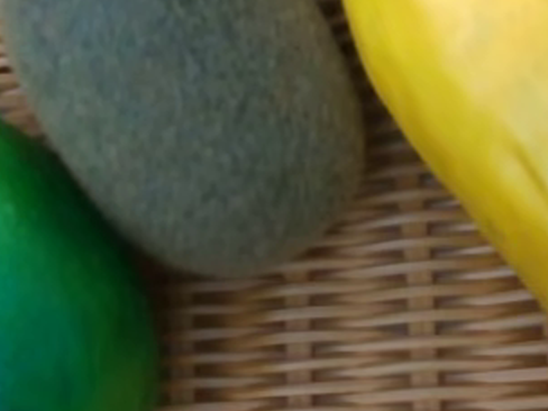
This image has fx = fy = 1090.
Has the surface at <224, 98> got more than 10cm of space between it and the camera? Yes
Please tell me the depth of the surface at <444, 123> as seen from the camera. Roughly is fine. 18cm
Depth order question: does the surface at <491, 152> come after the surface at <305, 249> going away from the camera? No
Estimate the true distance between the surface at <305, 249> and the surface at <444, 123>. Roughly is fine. 4cm
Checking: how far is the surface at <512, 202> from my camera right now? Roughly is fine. 17cm
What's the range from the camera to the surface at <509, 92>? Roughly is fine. 17cm
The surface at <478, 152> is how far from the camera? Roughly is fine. 17cm
